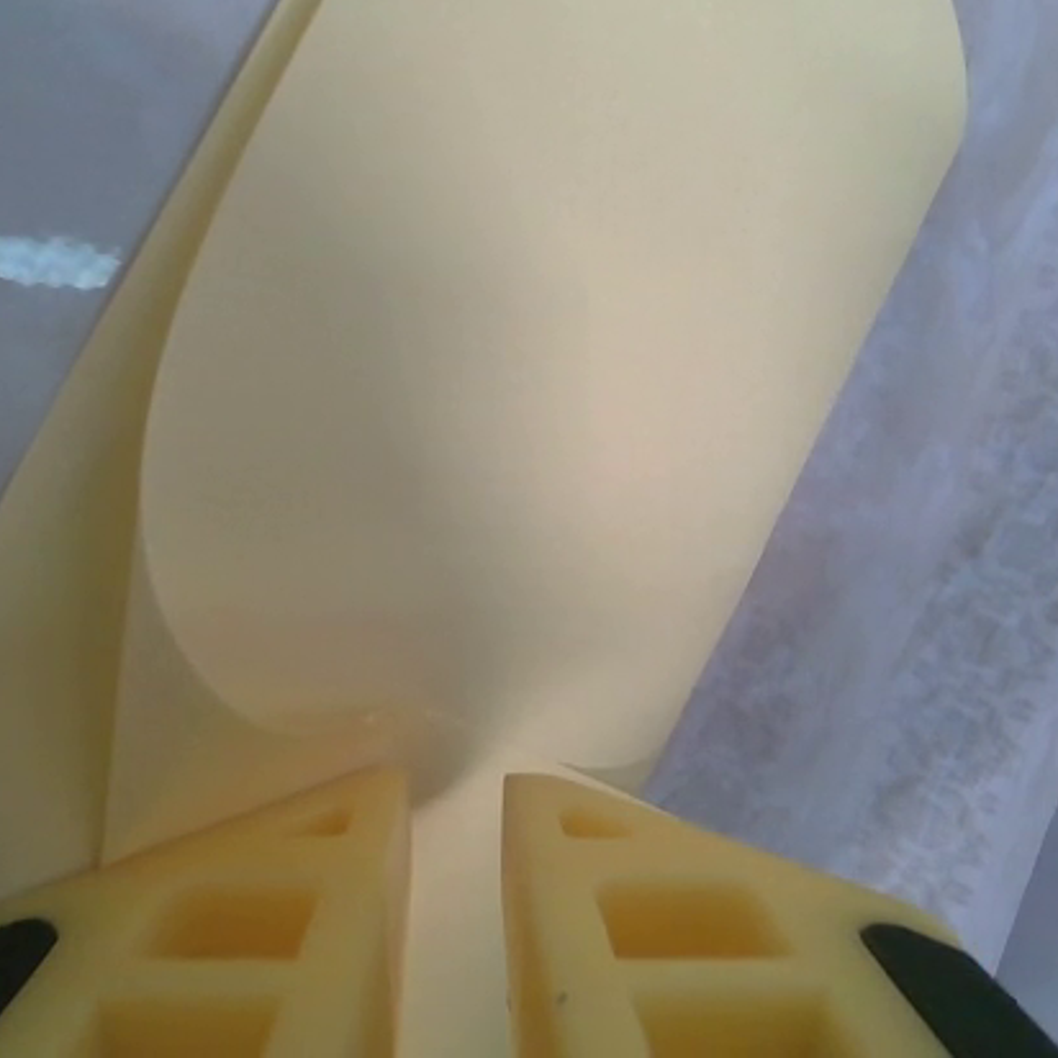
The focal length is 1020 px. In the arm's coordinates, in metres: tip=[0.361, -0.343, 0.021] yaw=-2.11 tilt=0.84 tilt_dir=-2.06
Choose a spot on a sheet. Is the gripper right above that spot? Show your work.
Sheet: at (543, 340)
Where the gripper would land: (418, 793)
Error right in the picture ≈ 0.018 m
Error up in the picture ≈ 0.041 m
Picture right, in the arm's axes = (cos(yaw), sin(yaw)) = (cos(-2.11), sin(-2.11)) = (-0.513, -0.858)
Picture up, in the arm's axes = (-sin(yaw), cos(yaw)) = (0.858, -0.513)
Move = error right · picture right + error up · picture up = 0.018 · (-0.513, -0.858) + 0.041 · (0.858, -0.513) = (0.026, -0.036) m
Target = tip + move = (0.361, -0.343) + (0.026, -0.036) = (0.387, -0.379) m
Length of the move = √(0.026² + (-0.036)²) = 0.044 m
Lined up (within 0.02 m)? 0.044 ≥ 0.02, so no
